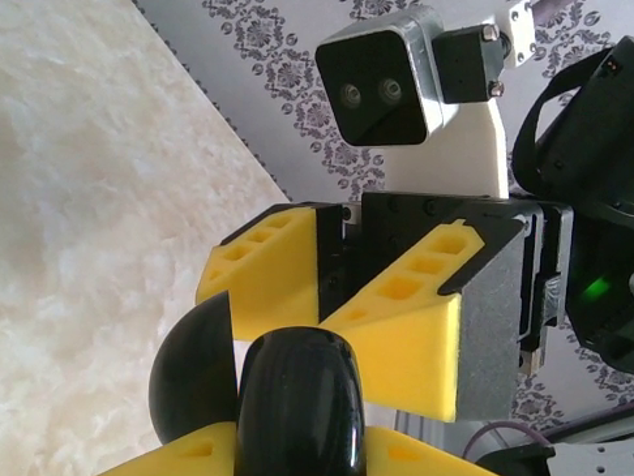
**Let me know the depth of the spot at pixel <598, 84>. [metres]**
0.209

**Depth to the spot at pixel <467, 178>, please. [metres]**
0.194

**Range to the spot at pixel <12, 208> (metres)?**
0.315

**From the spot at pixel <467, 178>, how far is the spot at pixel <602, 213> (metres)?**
0.068

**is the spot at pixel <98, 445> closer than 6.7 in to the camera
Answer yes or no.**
no

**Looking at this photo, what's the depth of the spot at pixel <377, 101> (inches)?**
7.4

